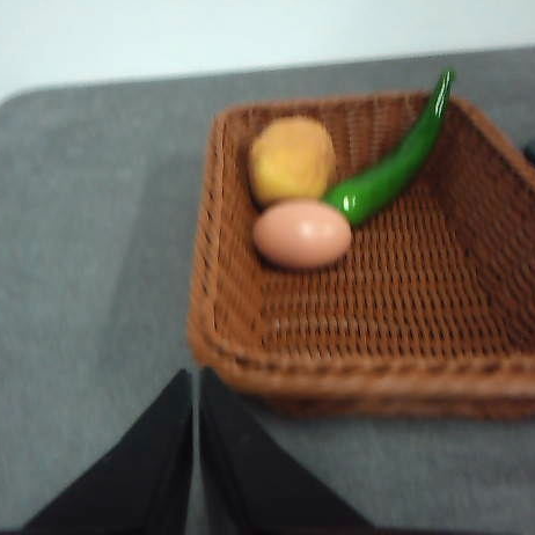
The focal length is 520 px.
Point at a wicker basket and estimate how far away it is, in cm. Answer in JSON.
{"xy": [433, 321], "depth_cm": 29.4}
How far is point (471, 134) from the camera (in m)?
0.365
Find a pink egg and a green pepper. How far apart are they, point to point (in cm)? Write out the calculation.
Pink egg: at (299, 233), depth ≈ 30.9 cm
Green pepper: at (361, 196), depth ≈ 34.8 cm
Offset across the image ≈ 5.5 cm
Depth offset = 34.8 − 30.9 = 3.9 cm
Total distance = √(offset across the image² + depth offset²) = √(5.5² + 3.9²) = 6.7 cm
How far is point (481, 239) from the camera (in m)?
0.325
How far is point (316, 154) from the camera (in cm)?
35.6
